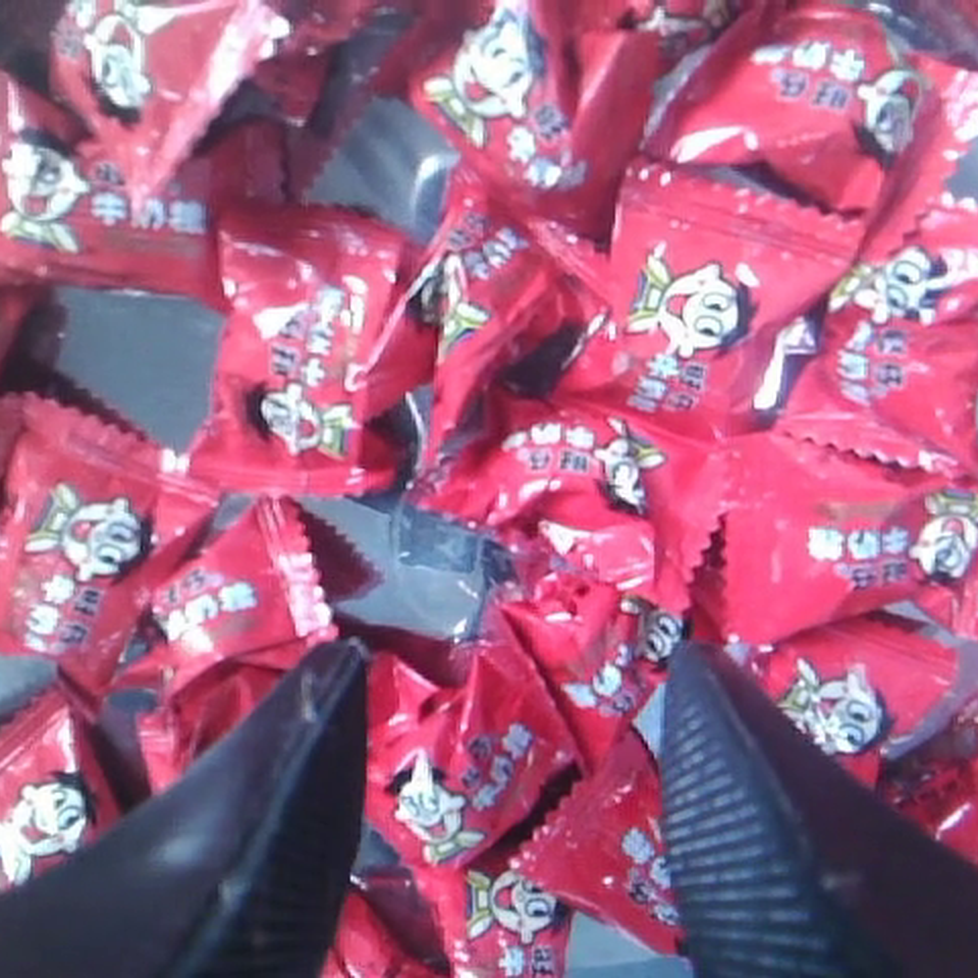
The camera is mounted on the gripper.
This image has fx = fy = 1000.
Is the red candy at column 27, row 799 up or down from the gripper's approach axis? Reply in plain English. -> You'd move down.
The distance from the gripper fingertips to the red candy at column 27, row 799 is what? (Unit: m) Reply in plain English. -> Roughly 0.089 meters.
